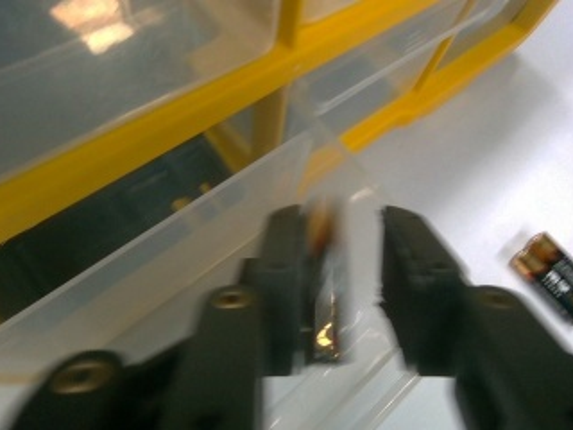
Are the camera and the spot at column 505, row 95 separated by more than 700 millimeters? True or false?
false
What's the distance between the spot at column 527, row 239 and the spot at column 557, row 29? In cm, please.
22 centimeters
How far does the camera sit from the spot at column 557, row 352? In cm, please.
5 centimeters
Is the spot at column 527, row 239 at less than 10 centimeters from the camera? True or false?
false
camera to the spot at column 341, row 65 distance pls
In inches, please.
6 inches
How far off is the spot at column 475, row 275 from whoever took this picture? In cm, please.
23 centimeters
